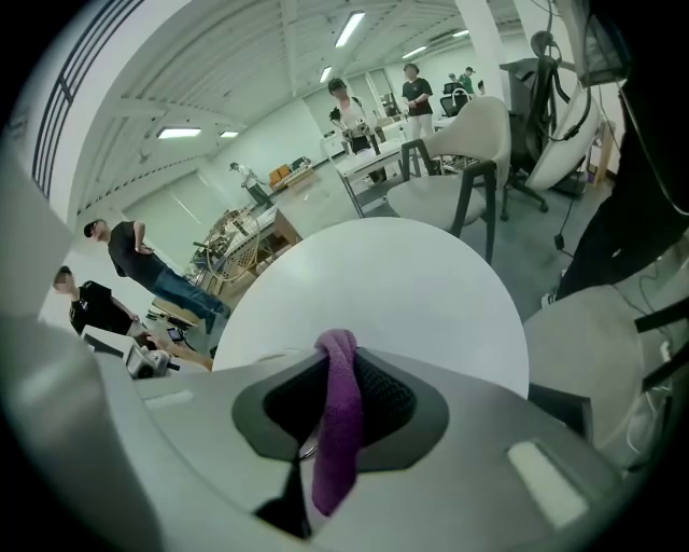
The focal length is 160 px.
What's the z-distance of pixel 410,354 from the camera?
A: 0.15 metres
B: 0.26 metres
A
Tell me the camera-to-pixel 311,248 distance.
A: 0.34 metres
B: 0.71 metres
A
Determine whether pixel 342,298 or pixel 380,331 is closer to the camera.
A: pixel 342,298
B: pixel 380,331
B
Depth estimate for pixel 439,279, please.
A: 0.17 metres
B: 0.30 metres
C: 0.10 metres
A
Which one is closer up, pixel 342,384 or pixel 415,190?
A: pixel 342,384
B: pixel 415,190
A
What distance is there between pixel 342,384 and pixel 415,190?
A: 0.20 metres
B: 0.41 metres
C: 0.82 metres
C
